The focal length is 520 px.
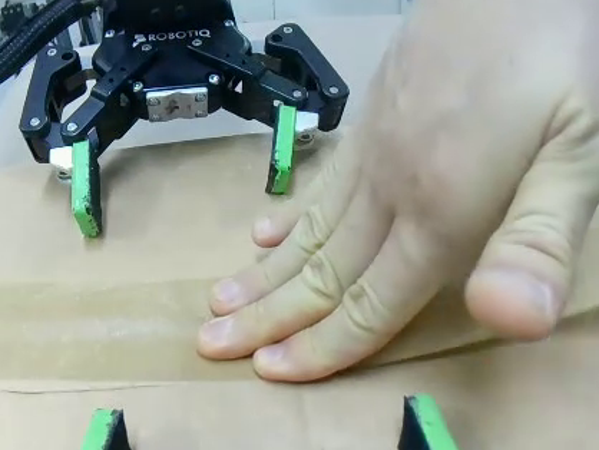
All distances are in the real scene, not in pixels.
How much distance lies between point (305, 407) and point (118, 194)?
0.15m

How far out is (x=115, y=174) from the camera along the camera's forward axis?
261 millimetres

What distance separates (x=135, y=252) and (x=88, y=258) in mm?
22

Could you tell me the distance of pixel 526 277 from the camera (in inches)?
3.90

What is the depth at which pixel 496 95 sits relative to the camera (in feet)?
0.39

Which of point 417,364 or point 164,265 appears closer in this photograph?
point 417,364

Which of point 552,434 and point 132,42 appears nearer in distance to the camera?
point 552,434

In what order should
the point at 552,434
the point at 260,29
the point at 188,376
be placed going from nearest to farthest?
the point at 552,434, the point at 188,376, the point at 260,29

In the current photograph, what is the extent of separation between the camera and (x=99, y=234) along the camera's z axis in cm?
22.2

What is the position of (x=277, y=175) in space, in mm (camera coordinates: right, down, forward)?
(-10, -22, 233)

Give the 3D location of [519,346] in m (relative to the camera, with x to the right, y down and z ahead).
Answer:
(0.083, 0.043, 0.178)

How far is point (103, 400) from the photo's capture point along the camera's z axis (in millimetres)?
161

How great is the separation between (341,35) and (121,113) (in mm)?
501

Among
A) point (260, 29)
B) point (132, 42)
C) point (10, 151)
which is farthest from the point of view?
point (260, 29)

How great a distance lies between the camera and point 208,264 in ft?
0.69

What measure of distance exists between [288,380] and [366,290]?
1.66 inches

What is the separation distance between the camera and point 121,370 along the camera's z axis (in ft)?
0.56

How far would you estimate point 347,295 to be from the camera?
0.530 feet

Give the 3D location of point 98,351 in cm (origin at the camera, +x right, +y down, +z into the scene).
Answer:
(-7.4, 4.6, 17.6)

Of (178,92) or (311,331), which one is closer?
(311,331)

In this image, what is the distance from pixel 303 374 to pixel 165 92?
0.15 meters

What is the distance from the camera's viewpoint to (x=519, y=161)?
0.12m
